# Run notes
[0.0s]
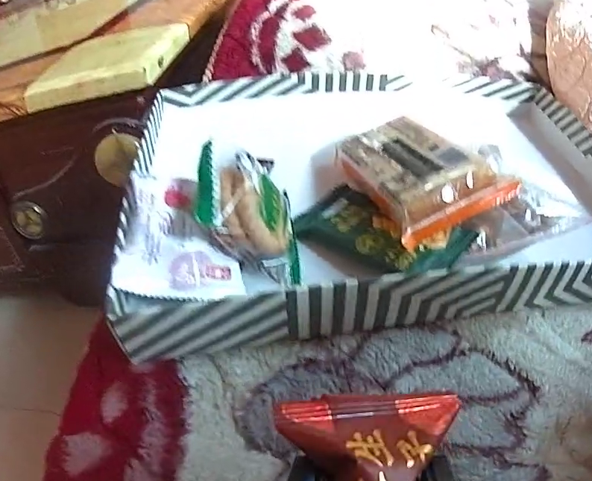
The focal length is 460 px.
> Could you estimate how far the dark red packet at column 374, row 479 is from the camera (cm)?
9.6 centimetres
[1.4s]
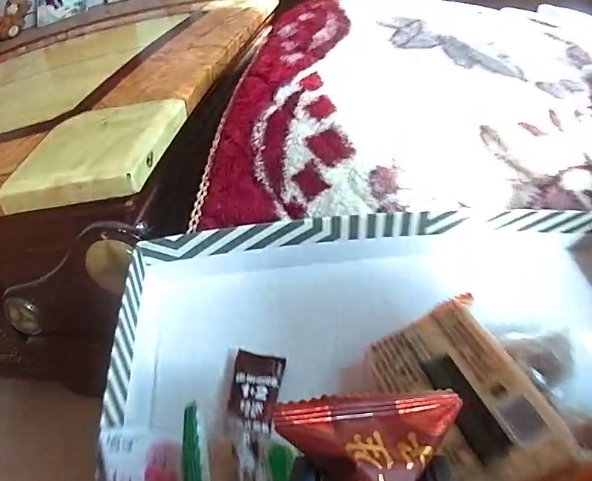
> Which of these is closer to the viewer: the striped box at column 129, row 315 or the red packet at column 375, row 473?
the red packet
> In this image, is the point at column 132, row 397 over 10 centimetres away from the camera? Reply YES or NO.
YES
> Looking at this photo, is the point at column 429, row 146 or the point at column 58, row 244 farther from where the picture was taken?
the point at column 58, row 244
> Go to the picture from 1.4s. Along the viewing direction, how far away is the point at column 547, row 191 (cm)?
29.6 centimetres
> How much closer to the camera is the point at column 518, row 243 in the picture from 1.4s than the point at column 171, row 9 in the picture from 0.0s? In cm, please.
33.7 centimetres
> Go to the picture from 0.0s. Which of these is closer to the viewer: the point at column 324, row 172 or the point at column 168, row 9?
the point at column 324, row 172
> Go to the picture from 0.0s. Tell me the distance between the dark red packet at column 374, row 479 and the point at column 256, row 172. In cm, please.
16.7 centimetres
